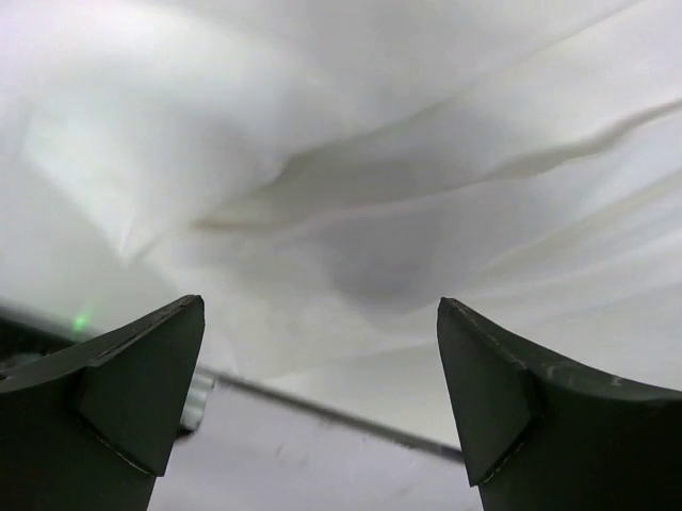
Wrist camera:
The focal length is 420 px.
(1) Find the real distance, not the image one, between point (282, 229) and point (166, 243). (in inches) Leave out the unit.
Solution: 2.8
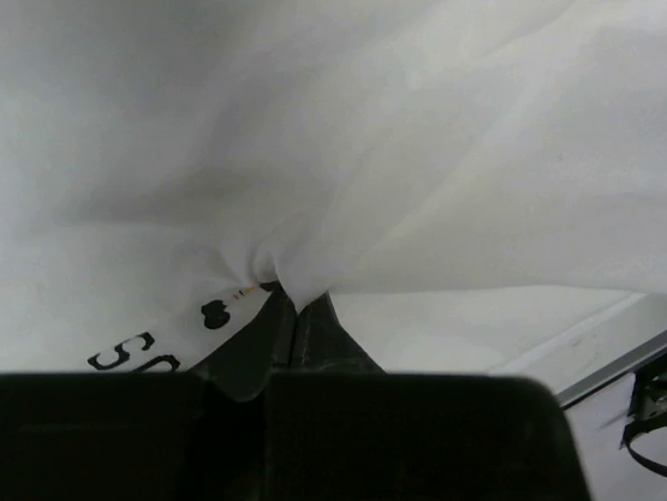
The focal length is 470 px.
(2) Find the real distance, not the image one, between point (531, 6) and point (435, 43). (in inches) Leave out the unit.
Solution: 1.3
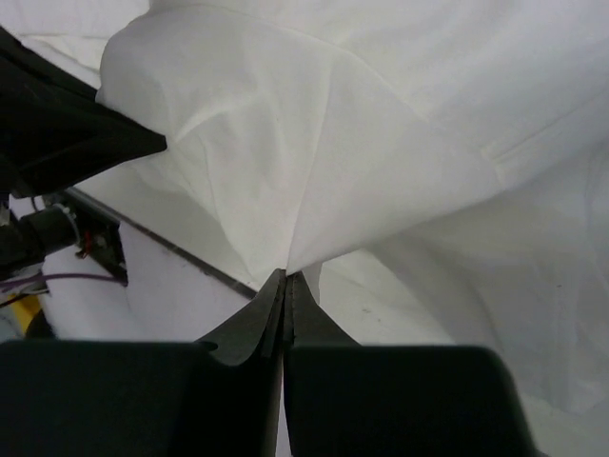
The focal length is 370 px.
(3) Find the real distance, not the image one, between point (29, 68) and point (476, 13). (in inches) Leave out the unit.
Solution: 8.3
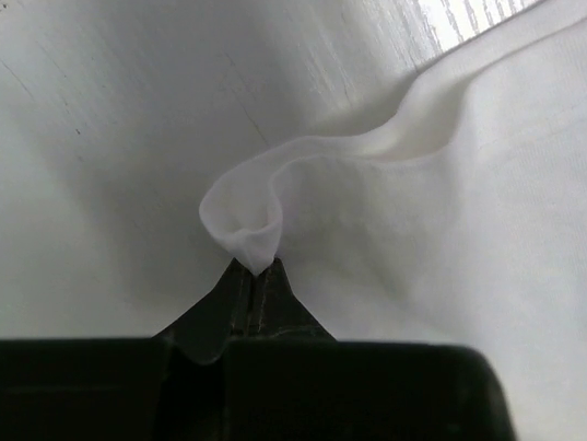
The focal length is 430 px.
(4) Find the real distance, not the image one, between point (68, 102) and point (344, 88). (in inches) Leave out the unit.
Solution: 3.0
